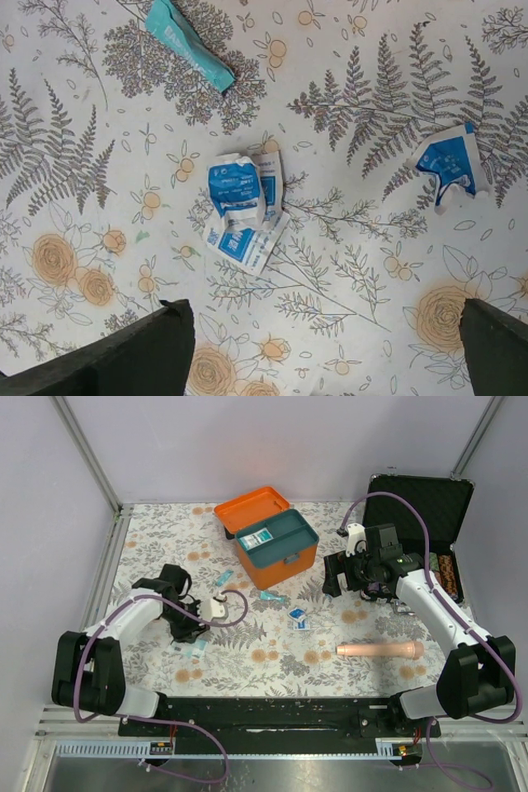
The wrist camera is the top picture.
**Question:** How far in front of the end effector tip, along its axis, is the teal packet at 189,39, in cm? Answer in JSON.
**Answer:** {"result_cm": 20.4}

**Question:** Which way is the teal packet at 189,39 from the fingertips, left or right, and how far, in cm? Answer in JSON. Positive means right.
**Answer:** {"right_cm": -8.6}

